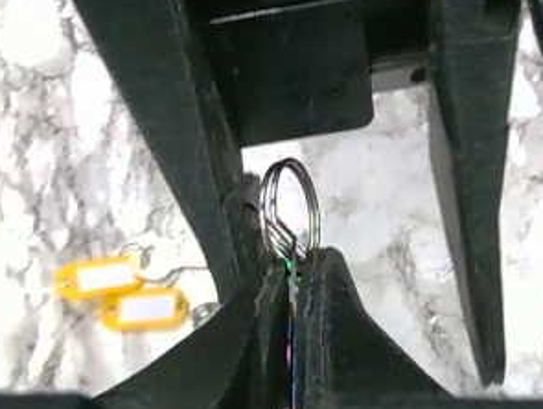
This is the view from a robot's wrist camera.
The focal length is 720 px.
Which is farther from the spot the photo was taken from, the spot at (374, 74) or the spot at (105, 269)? the spot at (105, 269)
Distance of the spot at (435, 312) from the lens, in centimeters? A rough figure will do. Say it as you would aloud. thirty-nine centimetres
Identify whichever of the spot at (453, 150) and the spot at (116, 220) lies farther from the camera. the spot at (116, 220)
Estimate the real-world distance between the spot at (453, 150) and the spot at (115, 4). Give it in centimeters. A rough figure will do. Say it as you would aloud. seven centimetres
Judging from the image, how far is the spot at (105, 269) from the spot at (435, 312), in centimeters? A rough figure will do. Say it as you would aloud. eighteen centimetres
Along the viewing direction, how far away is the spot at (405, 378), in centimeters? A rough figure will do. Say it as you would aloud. eight centimetres
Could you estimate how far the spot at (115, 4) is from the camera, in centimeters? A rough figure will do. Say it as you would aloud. fourteen centimetres
